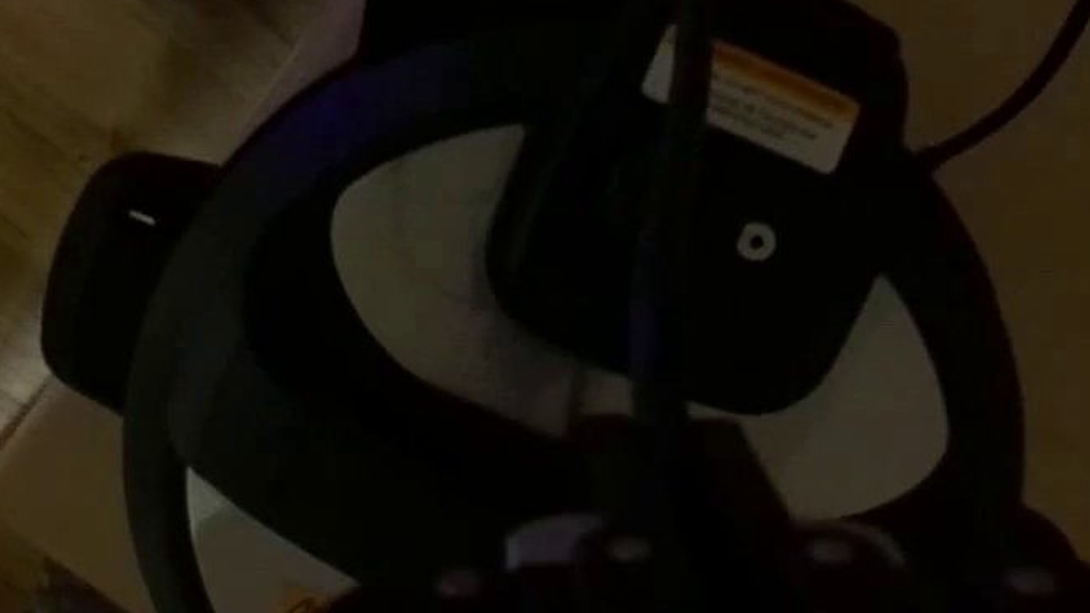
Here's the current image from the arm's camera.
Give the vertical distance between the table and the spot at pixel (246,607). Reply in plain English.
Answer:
Its height is 0.255 m.
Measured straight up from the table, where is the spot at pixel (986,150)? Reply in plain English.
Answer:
Its height is 0.000 m.
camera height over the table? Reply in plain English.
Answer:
The camera is at 0.573 m.
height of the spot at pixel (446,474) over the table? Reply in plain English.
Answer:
Its height is 0.294 m.
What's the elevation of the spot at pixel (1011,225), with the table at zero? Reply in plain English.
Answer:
Its height is 0.000 m.
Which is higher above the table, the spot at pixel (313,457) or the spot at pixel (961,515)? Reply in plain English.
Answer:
It's the spot at pixel (313,457).
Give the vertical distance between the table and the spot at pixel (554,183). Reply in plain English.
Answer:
Its height is 0.268 m.
